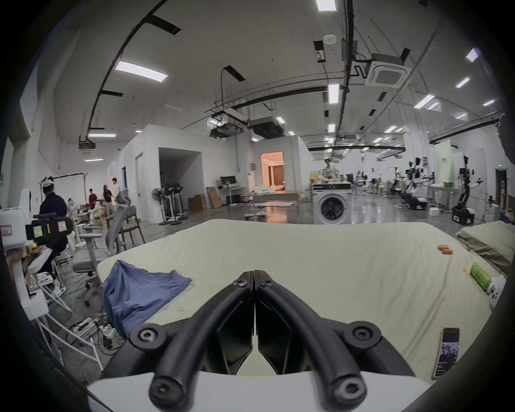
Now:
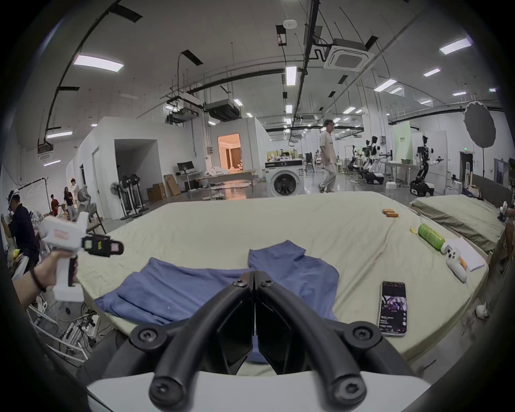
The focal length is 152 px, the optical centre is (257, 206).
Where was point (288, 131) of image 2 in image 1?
[330, 151]
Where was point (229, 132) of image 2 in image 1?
[273, 149]
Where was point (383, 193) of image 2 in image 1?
[429, 221]
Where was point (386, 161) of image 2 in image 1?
[429, 184]
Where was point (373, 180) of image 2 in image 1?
[416, 205]
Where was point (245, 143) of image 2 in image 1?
[288, 161]
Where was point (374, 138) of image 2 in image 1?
[417, 159]
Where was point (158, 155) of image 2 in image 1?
[202, 167]
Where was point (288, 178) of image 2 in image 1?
[335, 201]
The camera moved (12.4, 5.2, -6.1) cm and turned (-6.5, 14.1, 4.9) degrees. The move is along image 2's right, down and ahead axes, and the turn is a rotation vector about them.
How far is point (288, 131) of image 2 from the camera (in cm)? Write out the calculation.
Match in image 1: (330, 151)
Lens distortion: too large to triangulate
Estimated depth ≈ 799.4 cm
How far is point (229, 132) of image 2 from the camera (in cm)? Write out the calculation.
Match in image 1: (273, 149)
Lens distortion: too large to triangulate
Estimated depth ≈ 690.7 cm
